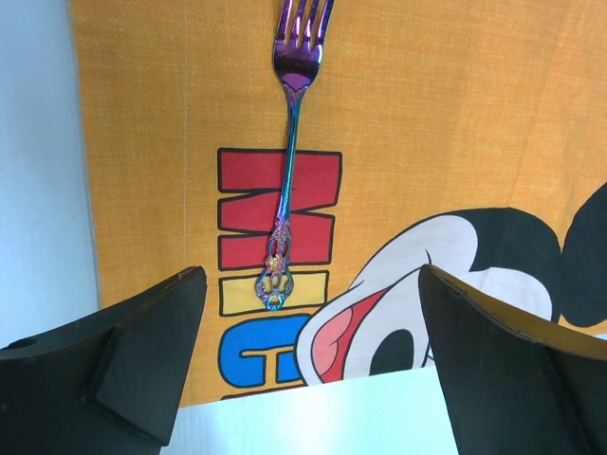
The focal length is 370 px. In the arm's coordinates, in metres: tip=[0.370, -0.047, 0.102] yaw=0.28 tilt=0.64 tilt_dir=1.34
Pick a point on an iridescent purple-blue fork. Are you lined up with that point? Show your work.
Iridescent purple-blue fork: at (288, 160)
Spot straight below the gripper: (265, 219)
Gap right in the picture: about 0.014 m
Gap up in the picture: about 0.034 m
Picture right, in the arm's axes = (cos(yaw), sin(yaw)) = (cos(0.28), sin(0.28)) = (0.961, 0.276)
Picture up, in the arm's axes = (-sin(yaw), cos(yaw)) = (-0.276, 0.961)
Move = gap right * picture right + gap up * picture up = 0.014 * (0.961, 0.276) + 0.034 * (-0.276, 0.961) = (0.004, 0.037) m
New position = tip + move = (0.370, -0.047) + (0.004, 0.037) = (0.374, -0.010) m
Length of the move = sqrt(0.004^2 + 0.037^2) = 0.037 m
Lined up (within 0.02 m)? 0.037 >= 0.02, so no
